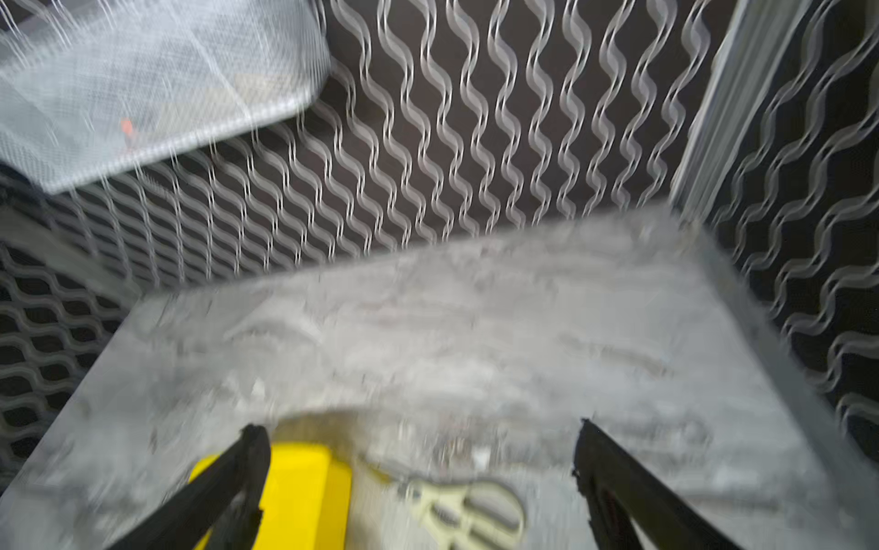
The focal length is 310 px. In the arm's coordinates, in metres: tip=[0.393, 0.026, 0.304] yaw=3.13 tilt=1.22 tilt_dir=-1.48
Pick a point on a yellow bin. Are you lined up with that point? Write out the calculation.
Yellow bin: pixel (318, 512)
Going straight down, the gripper lands at: (508, 525)
Error right in the image ≈ -0.171 m
Error up in the image ≈ 0.011 m
Image right, in the arm's axes = (cos(yaw), sin(yaw)) = (cos(3.13), sin(3.13)) = (-1.000, 0.012)
Image up, in the arm's axes = (-sin(yaw), cos(yaw)) = (-0.012, -1.000)
Move = error right × image right + error up × image up = -0.171 × (-1.000, 0.012) + 0.011 × (-0.012, -1.000) = (0.171, -0.013) m
New position = tip + move = (0.393, 0.026) + (0.171, -0.013) = (0.564, 0.013) m
Length of the move = √(0.171² + (-0.013)²) = 0.171 m
Lined up (within 0.02 m)? 0.171 ≥ 0.02, so no
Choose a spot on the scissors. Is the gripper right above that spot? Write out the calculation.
Scissors: pixel (459, 524)
Going straight down, the gripper lands at: (508, 525)
Error right in the image ≈ -0.048 m
Error up in the image ≈ 0.003 m
Image right, in the arm's axes = (cos(yaw), sin(yaw)) = (cos(3.13), sin(3.13)) = (-1.000, 0.012)
Image up, in the arm's axes = (-sin(yaw), cos(yaw)) = (-0.012, -1.000)
Move = error right × image right + error up × image up = -0.048 × (-1.000, 0.012) + 0.003 × (-0.012, -1.000) = (0.048, -0.004) m
New position = tip + move = (0.393, 0.026) + (0.048, -0.004) = (0.441, 0.022) m
Length of the move = √(0.048² + (-0.004)²) = 0.048 m
Lined up (within 0.02 m)? 0.048 ≥ 0.02, so no
